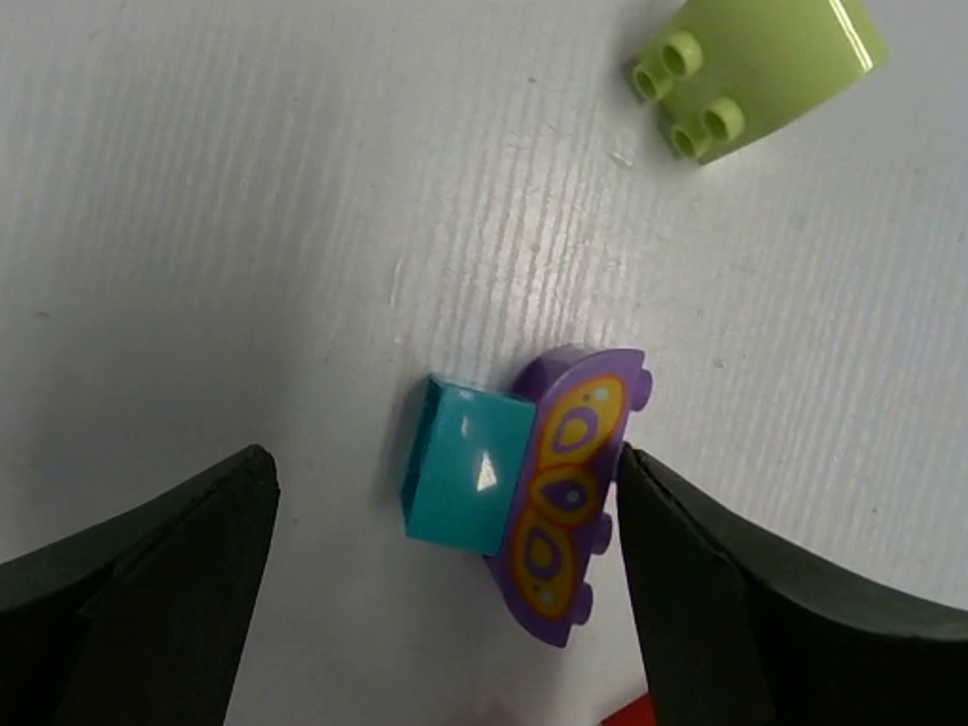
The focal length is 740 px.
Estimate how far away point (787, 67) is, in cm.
14.0
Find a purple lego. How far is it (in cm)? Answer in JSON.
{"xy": [586, 391], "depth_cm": 14.9}
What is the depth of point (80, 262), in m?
0.163
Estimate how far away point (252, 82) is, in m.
0.166
